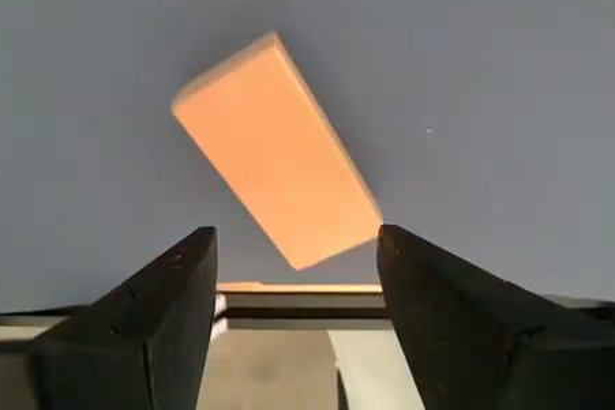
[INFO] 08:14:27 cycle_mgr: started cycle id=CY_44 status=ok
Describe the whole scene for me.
A light orange rectangular block lies at an angle on a plain grey surface. Two black gripper fingers reach in from the bottom corners, one on each side. Between them is the edge of the surface, with a blurry beige and white area beyond it.
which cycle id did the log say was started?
The log shows cycle id CY_44 was started.
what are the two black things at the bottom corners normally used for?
Gripping and picking up objects.
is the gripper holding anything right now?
No, it's open and empty.
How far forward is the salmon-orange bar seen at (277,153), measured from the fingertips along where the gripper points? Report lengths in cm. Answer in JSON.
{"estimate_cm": 1.9}
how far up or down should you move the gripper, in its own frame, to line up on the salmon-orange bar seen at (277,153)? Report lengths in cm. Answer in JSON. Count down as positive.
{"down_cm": -1.8}
